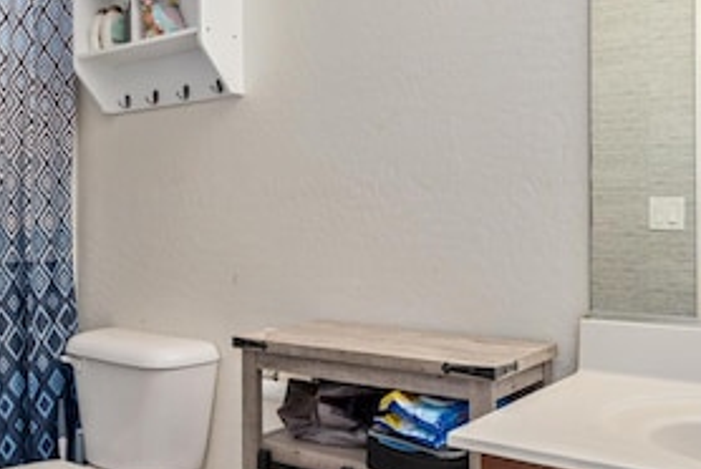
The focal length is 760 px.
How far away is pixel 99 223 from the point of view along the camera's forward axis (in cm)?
246

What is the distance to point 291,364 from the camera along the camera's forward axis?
1605 millimetres

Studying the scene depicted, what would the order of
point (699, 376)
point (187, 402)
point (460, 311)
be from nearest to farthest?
point (699, 376), point (460, 311), point (187, 402)

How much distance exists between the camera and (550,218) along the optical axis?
5.23 ft

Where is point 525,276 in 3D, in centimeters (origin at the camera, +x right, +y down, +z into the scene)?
(37, 9, 163)

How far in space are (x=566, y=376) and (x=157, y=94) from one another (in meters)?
1.42

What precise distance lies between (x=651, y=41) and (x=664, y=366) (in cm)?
61

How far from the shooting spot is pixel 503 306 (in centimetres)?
166

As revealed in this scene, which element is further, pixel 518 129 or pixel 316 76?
pixel 316 76

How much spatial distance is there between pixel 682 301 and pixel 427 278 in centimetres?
54

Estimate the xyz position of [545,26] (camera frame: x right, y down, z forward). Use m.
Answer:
(0.40, -0.43, 1.59)

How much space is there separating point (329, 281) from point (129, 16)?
102cm

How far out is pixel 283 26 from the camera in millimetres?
1994

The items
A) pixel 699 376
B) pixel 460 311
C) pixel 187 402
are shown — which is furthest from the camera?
pixel 187 402

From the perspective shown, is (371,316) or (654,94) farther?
(371,316)

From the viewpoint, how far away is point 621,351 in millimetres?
1474

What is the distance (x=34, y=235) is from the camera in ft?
7.79

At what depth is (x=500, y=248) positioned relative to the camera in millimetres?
1659

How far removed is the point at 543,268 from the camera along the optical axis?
160 centimetres

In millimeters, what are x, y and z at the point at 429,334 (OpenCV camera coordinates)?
(175, 222, 1714)

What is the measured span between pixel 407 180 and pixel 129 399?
0.98 m

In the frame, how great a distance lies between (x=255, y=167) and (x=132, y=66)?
0.59 metres

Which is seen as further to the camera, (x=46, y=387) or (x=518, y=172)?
(x=46, y=387)
